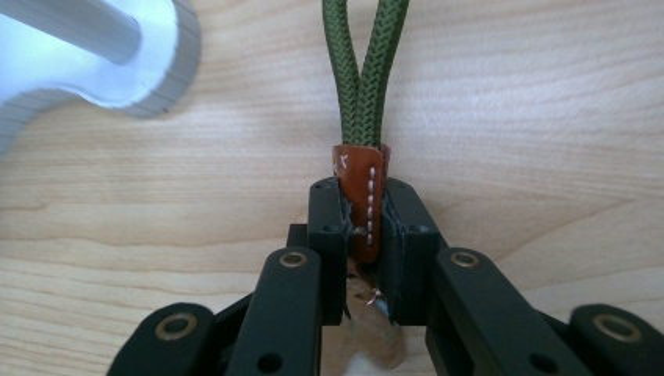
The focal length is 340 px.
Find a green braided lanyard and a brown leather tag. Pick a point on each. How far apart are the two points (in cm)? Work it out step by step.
Green braided lanyard: at (360, 90), depth ≈ 8.9 cm
Brown leather tag: at (360, 160), depth ≈ 9.0 cm
Gap across the image ≈ 1.9 cm
Depth gap = 9.0 - 8.9 = 0.1 cm
Distance = √(gap across the image² + depth gap²) = √(1.9² + 0.1²) = 1.9 cm
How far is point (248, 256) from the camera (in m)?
0.142
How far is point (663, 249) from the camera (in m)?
0.110
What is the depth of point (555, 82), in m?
0.116
